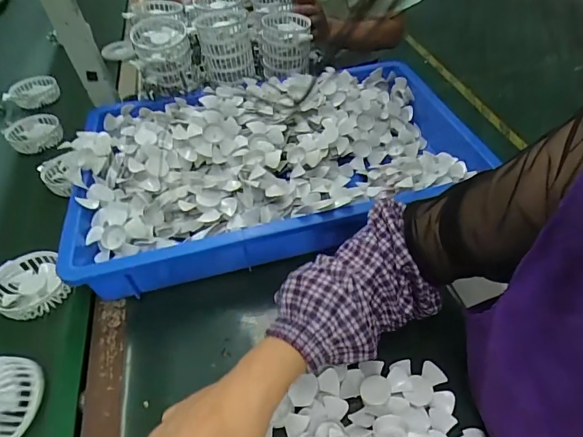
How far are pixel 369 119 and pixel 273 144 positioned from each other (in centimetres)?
18.4

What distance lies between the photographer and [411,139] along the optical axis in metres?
0.684

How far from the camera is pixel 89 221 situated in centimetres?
56.7

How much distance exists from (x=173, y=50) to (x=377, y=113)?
359 mm

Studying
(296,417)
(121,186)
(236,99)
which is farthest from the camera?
(236,99)

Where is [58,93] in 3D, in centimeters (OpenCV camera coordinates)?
(-51.1, -27.7, 96.4)

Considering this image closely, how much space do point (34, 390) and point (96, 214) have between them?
8.57 inches

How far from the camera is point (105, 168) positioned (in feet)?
2.020

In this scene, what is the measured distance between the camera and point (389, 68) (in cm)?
78.3

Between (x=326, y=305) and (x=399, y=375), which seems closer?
(x=326, y=305)

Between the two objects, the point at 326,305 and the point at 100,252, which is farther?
the point at 100,252

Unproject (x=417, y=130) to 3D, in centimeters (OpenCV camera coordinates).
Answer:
(22.4, -15.8, 71.8)

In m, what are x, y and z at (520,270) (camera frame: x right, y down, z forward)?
(0.158, 0.036, 0.273)

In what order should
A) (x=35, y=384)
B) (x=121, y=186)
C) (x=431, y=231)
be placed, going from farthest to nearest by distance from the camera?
1. (x=121, y=186)
2. (x=35, y=384)
3. (x=431, y=231)

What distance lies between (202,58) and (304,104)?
0.221 meters

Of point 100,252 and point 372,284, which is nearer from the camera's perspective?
point 372,284

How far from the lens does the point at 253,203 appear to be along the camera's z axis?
0.590 m

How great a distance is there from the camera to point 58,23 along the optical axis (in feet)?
2.272

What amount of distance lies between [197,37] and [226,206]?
1.223 ft

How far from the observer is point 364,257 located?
0.382 m

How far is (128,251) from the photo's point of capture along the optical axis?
1.716 ft

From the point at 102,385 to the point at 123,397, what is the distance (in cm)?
3.1

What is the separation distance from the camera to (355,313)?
0.350m
